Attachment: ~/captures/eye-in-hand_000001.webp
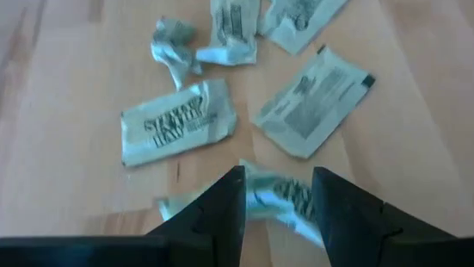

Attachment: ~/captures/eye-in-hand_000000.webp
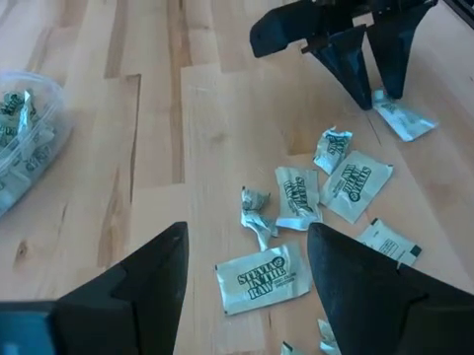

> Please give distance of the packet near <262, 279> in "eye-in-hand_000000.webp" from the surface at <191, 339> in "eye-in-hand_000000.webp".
5.7 cm.
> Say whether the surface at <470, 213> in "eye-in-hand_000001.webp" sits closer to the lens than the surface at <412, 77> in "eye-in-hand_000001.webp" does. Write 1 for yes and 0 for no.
1
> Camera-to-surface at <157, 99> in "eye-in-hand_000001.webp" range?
15.5 cm.
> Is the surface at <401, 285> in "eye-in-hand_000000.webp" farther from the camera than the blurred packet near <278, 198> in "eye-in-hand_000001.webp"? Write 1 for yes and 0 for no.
0
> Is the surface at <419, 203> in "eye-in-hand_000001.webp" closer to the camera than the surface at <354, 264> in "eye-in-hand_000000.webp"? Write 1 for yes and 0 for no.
0
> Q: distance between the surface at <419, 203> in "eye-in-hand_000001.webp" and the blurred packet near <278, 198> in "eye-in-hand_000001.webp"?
6.1 cm.
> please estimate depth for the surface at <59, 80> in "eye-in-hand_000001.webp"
17.2 cm.
